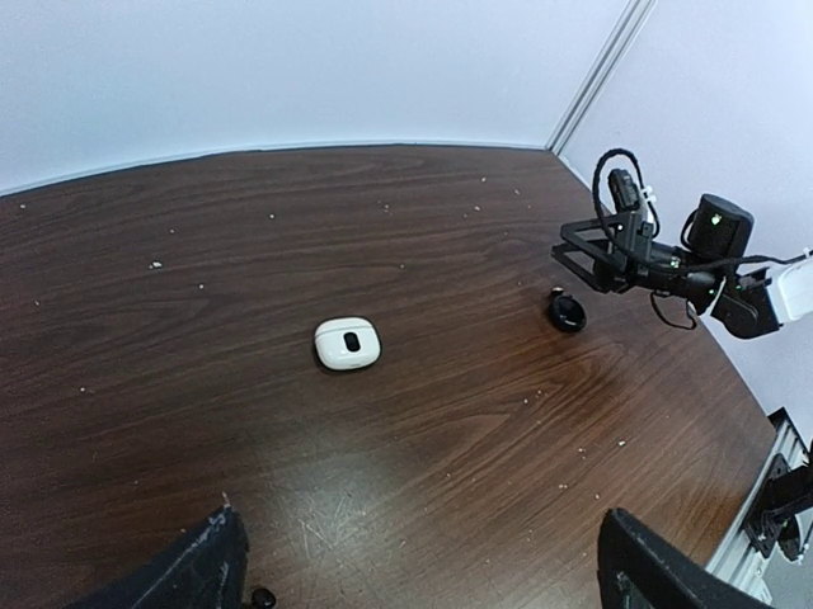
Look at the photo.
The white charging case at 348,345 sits 265 millimeters from the gripper's fingertips.
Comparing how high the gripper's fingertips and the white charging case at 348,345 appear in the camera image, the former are lower.
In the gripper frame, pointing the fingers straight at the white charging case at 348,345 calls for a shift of 61 millimeters to the left and 79 millimeters down.
